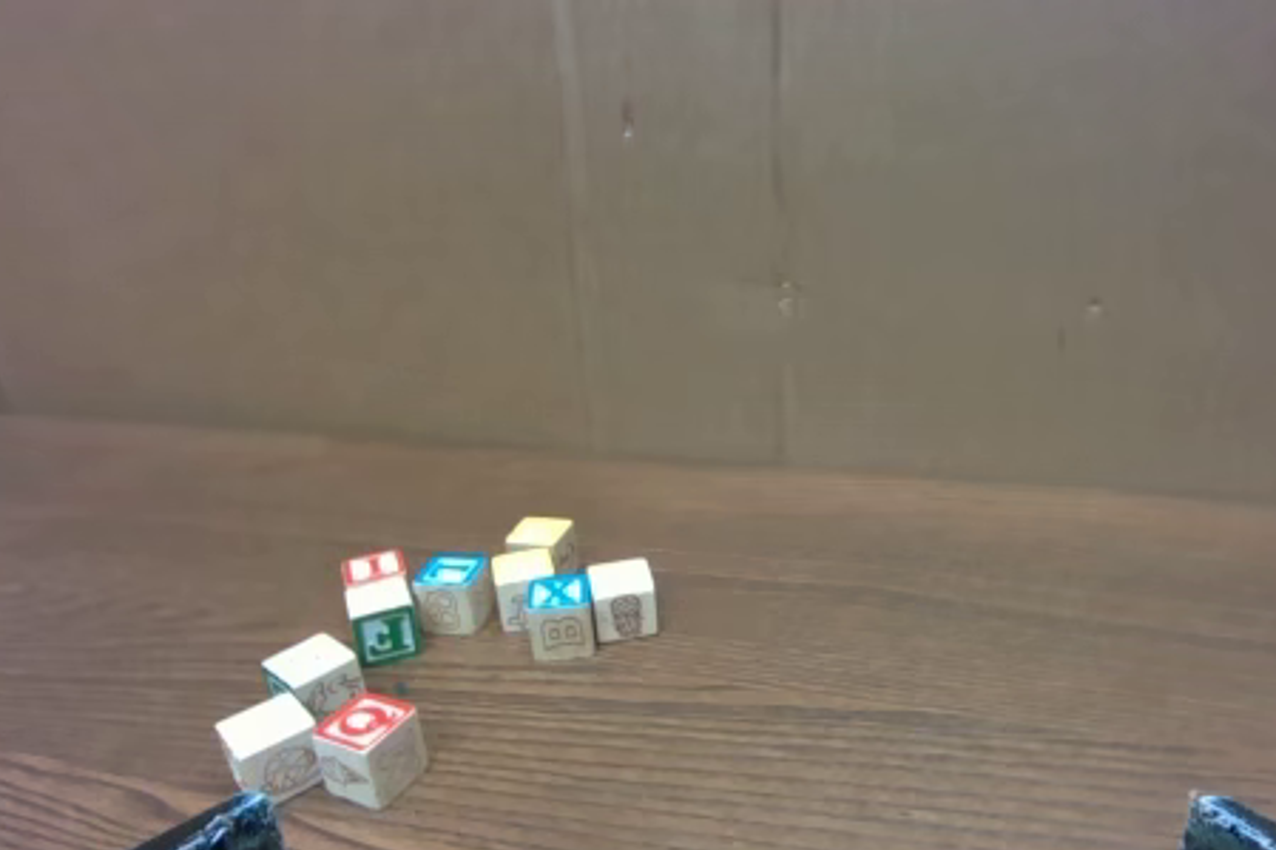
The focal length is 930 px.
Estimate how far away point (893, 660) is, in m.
0.436
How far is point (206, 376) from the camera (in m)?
0.790
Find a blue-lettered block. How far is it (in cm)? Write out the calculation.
Position in the image: (558, 609)
Opposite edges: (555, 575), (564, 657)
Apparent size = sqrt((564 - 555)^2 + (657 - 575)^2) = 82 px
Physical size: about 4.0 cm
Depth = focal length * physical size / apparent size = 930 * 4.0 / 82 = 45.4 cm
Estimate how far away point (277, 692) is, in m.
0.402
